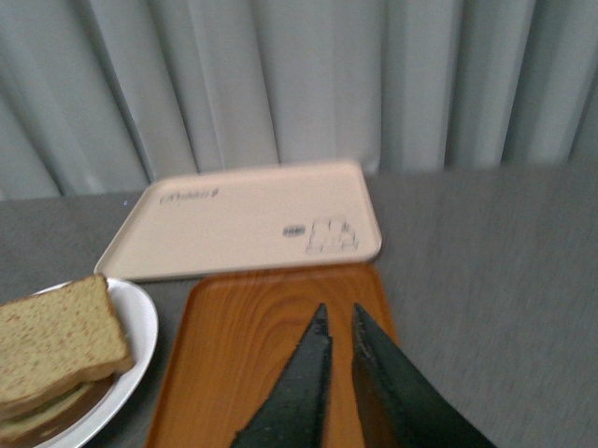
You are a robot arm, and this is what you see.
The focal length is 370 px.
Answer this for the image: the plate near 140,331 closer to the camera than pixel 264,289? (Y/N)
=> Y
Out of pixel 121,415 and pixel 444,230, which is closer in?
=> Should be pixel 121,415.
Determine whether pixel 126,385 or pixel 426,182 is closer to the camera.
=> Pixel 126,385, I think.
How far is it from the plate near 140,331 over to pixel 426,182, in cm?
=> The distance is about 46.1cm.
